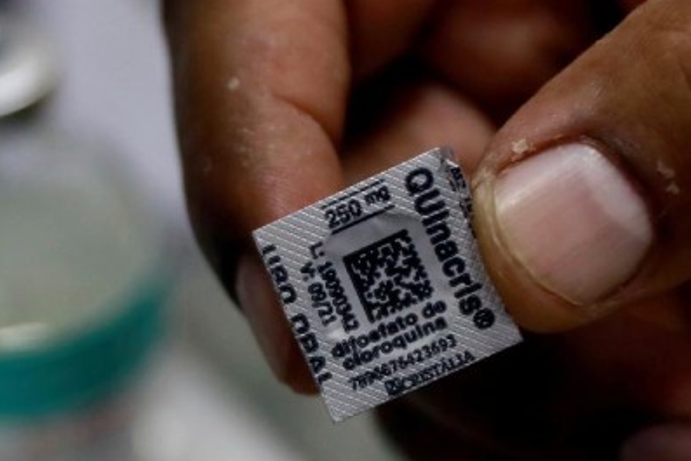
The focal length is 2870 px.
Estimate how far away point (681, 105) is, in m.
0.29
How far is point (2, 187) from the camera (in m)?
0.41
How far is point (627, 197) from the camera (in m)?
0.29
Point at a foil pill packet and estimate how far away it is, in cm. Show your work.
Position in the image: (385, 284)
Endpoints: (357, 413), (423, 152)
Size in the image = sqrt((423 - 357)^2 + (413 - 152)^2) = 269 px
Real size ≈ 2.7 cm
Depth = focal length * real size / size in the image = 2870 * 2.7 / 269 = 28.8 cm
